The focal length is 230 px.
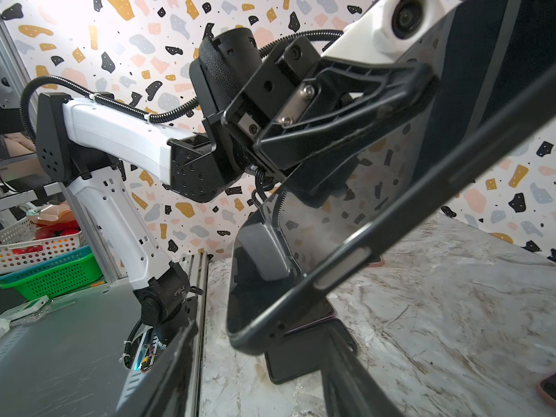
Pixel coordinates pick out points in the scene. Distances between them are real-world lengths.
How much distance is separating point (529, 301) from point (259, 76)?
0.576 m

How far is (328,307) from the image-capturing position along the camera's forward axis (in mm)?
474

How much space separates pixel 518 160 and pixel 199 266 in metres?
0.815

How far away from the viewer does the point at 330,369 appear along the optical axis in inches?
3.30

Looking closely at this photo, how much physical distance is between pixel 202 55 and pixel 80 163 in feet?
0.869

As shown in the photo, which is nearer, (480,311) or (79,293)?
(480,311)

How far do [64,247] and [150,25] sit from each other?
24.70 inches

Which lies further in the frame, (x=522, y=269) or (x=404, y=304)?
(x=522, y=269)

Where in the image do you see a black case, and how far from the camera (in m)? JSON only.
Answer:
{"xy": [304, 355], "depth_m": 0.398}

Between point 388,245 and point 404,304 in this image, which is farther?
point 404,304

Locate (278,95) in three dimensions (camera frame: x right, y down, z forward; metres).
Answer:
(0.000, -0.066, 0.145)

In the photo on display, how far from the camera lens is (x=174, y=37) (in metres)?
0.585

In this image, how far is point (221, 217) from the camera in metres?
0.746

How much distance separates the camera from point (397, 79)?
0.299ft

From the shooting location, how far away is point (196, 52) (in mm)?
607

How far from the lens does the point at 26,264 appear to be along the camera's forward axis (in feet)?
1.977

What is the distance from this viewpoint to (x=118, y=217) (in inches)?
14.14

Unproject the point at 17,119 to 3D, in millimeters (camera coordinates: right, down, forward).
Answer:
(-744, -239, 599)
